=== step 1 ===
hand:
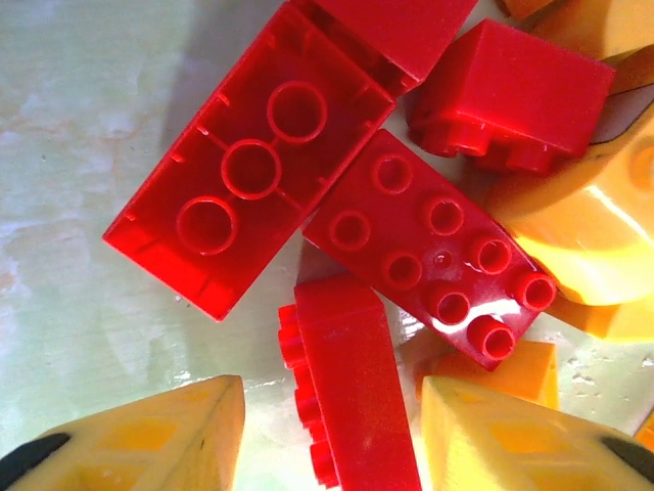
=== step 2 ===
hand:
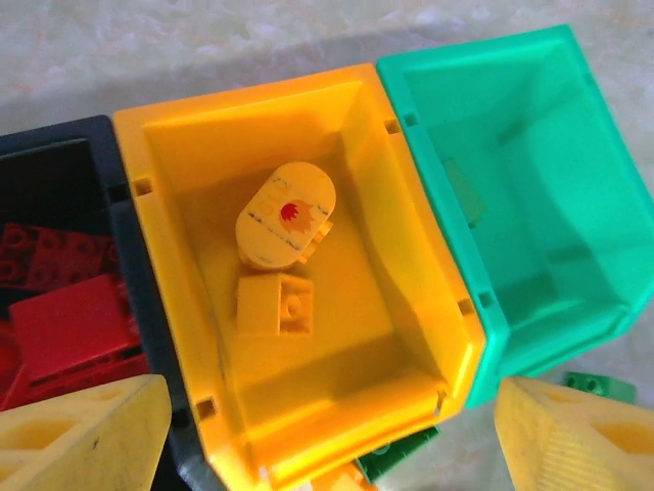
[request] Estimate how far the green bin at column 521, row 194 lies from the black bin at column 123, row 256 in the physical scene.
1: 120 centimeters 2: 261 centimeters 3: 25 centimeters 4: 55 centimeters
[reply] 3: 25 centimeters
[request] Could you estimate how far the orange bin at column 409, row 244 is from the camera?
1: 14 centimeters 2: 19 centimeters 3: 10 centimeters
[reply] 2: 19 centimeters
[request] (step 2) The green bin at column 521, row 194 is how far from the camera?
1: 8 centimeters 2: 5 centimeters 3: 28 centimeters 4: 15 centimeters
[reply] 3: 28 centimeters
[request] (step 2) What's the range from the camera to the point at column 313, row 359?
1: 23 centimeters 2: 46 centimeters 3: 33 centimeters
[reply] 1: 23 centimeters
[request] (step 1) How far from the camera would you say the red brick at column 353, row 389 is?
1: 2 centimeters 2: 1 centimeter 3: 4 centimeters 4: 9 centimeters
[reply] 4: 9 centimeters
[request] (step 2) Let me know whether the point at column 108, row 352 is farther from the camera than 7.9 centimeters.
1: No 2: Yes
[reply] 2: Yes
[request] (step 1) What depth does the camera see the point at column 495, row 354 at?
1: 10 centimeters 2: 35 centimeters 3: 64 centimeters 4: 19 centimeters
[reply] 1: 10 centimeters
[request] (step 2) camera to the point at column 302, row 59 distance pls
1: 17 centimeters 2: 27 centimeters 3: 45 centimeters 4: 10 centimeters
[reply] 2: 27 centimeters
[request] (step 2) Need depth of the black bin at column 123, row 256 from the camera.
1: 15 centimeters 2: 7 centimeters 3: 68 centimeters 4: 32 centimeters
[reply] 1: 15 centimeters
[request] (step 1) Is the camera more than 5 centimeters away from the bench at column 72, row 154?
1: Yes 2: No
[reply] 1: Yes
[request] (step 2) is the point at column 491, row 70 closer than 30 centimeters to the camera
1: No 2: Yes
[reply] 2: Yes
